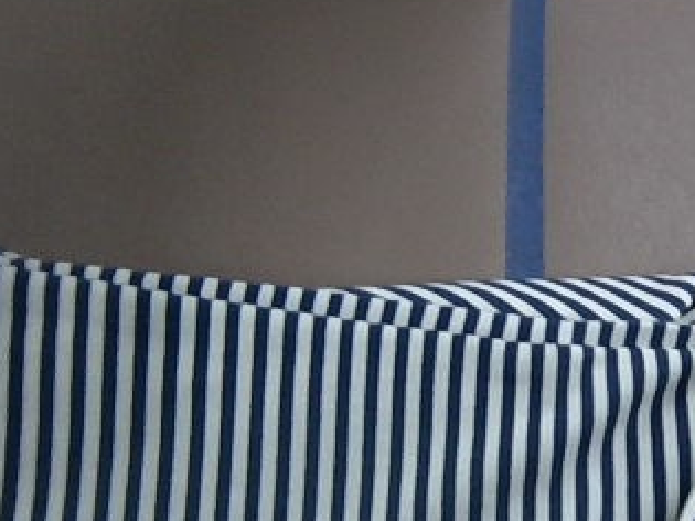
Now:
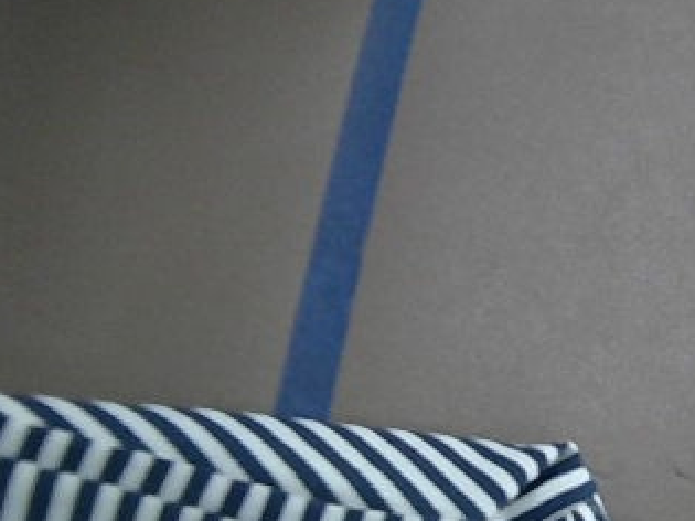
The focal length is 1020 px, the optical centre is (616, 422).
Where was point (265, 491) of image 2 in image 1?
[517, 318]
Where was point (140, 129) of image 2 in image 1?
[373, 108]
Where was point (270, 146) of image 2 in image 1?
[463, 103]
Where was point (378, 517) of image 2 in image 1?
[596, 327]
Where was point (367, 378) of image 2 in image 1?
[565, 249]
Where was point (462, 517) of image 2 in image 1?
[655, 321]
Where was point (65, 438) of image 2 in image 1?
[380, 301]
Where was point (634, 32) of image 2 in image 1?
out of view
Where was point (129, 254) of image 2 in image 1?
[385, 192]
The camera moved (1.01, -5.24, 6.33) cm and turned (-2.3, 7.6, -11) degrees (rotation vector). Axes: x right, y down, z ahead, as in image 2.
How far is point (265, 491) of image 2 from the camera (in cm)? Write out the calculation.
Same point in image 1: (517, 318)
Lens distortion: small
With the camera's turn undone = (517, 318) rotated by (2.3, -7.6, 11) degrees = (404, 243)
Parallax in y = 243 - 491 = -248 px
Pixels from centre = 243 - 422 = -179 px
Depth = (focal length · move down - pixels from centre · move ahead) / parallax = (1020 · (-5.24) - (-179) · 6.33) / (-248) = (-5344.8 - (-1133.07)) / (-248) = -4211.73 / (-248) = 17.0 cm
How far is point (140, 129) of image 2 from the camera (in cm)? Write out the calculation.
Same point in image 1: (373, 108)
Lens distortion: small
With the camera's turn undone = (373, 108) rotated by (2.3, -7.6, 11) degrees = (294, -7)
Parallax in x = 294 - 140 = 154 px
Pixels from centre = 294 - 616 = -322 px
Depth = (focal length · move right - pixels from centre · move ahead) / parallax = (1020 · 1.01 - (-322) · 6.33) / 154 = (1030.2 - (-2038.26)) / 154 = 3068.46 / 154 = 19.9 cm
